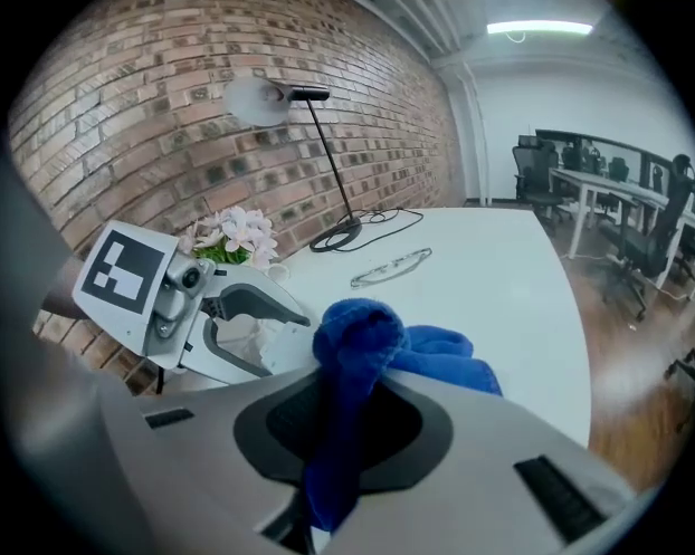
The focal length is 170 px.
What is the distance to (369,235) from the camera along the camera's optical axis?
44.8cm

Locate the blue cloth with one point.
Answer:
(384, 344)

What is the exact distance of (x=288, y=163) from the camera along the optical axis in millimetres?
440

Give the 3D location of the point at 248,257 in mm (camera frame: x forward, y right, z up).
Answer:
(321, -206, 42)

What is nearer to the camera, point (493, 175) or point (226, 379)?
point (226, 379)

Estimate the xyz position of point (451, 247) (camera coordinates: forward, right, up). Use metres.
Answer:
(0.274, 0.190, 0.055)

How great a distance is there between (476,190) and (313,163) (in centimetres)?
340.7

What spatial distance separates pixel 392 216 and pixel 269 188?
394 millimetres

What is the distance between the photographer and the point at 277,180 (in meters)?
0.43

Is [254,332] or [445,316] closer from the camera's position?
[445,316]

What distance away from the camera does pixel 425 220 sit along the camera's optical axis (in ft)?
1.39

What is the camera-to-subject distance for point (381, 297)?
0.735 feet

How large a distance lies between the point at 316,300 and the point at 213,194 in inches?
14.54

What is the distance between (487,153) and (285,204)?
343.3 centimetres

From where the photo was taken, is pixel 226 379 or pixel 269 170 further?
pixel 269 170

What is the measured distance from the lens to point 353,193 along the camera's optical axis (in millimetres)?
653

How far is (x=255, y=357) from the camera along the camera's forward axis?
19.8cm

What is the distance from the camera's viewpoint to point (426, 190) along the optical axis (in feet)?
3.92
